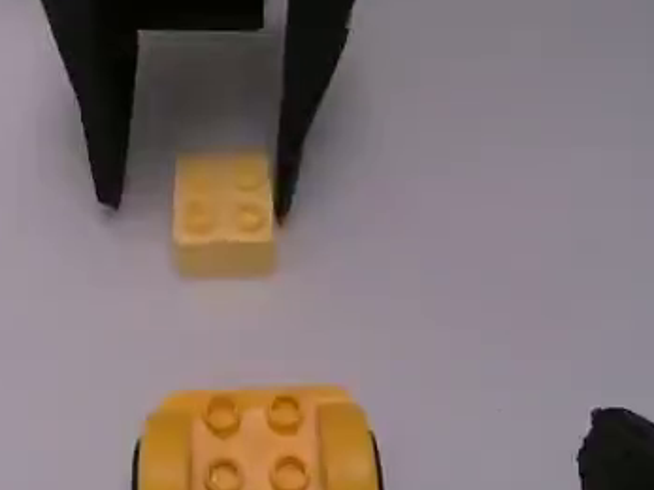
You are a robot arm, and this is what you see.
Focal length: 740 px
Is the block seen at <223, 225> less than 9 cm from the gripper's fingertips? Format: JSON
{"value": false}

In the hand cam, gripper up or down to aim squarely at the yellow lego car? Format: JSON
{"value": "down"}

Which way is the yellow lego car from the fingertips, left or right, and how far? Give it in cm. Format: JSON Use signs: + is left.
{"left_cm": -0.7}

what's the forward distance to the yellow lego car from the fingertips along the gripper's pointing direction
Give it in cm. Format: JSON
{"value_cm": 5.8}

